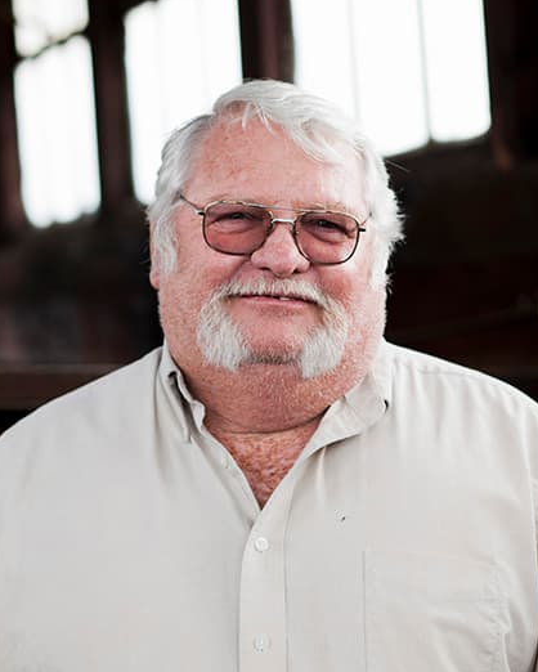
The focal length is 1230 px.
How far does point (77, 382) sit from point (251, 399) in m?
2.82

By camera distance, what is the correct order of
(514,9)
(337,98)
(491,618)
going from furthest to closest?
(337,98) → (514,9) → (491,618)

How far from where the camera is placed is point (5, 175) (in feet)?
38.8

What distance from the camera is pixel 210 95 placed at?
29.0 ft

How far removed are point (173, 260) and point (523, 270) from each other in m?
4.52

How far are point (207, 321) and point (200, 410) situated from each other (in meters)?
0.14

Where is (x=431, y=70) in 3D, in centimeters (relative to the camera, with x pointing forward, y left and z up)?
(669, -88, 143)

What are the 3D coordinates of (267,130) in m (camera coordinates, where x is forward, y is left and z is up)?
(1.81, 0.00, 0.30)

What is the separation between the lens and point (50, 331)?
1057 centimetres

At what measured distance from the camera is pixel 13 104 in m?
11.7

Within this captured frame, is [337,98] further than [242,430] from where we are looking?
Yes

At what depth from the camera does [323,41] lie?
7.46m

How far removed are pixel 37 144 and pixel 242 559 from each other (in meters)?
10.0

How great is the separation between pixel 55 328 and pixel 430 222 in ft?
15.5

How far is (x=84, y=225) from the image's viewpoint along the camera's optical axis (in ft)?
33.1

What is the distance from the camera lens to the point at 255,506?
1.77 metres

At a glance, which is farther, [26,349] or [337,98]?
[26,349]

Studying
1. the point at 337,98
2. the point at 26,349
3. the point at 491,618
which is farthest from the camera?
the point at 26,349

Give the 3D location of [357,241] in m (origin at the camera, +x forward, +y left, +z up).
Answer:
(1.81, -0.13, 0.14)

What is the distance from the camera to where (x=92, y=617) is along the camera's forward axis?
1717 mm

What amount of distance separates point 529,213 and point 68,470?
459 centimetres

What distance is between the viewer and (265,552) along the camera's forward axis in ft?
5.60

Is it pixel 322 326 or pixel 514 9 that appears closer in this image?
pixel 322 326
